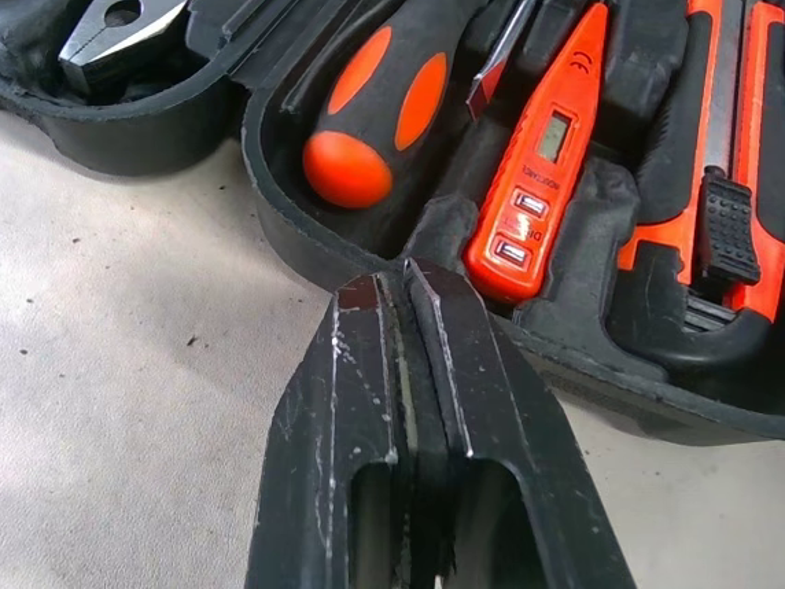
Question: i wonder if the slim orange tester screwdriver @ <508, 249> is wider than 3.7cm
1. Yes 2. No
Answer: 2

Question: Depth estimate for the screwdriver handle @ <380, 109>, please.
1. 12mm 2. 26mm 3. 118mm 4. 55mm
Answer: 3

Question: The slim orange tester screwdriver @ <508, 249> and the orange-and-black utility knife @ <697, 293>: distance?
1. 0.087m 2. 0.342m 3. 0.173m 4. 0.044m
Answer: 4

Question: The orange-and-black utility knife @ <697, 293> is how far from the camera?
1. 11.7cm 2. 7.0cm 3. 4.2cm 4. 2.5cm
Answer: 1

